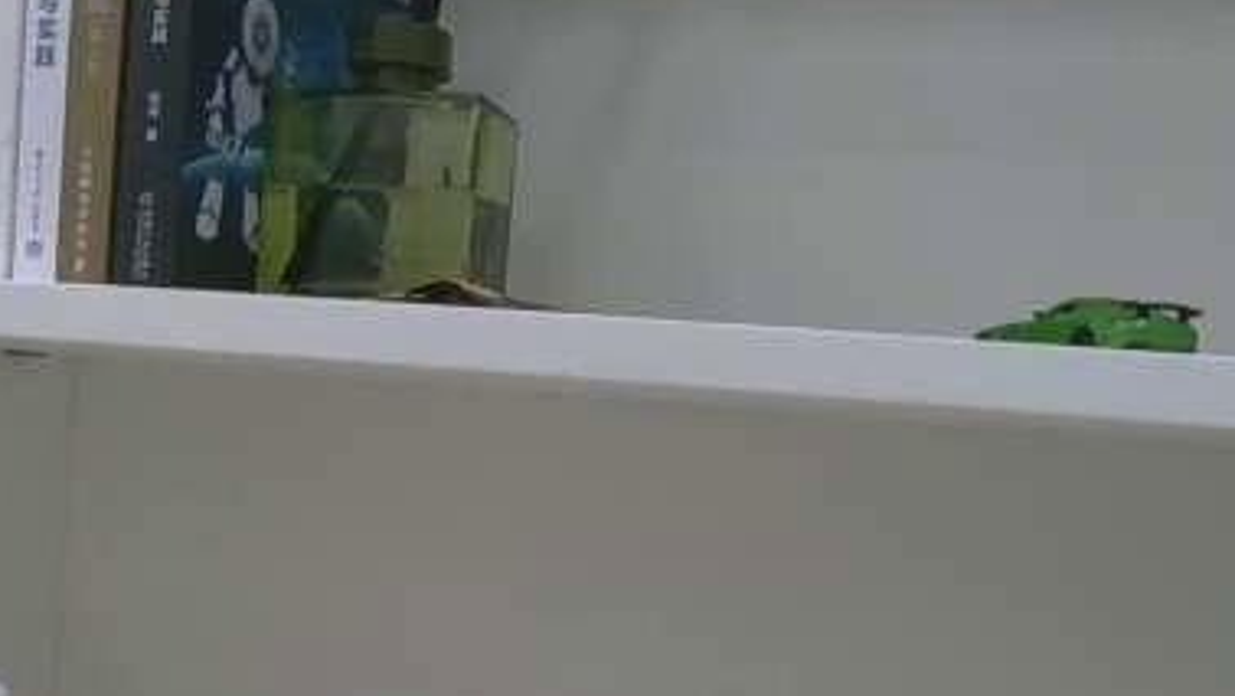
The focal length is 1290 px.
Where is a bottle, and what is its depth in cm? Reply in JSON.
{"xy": [387, 200], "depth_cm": 48.7}
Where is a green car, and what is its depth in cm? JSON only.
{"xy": [1112, 325], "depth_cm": 39.9}
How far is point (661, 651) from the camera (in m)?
0.592
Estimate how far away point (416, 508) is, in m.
0.619
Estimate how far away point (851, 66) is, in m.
0.563
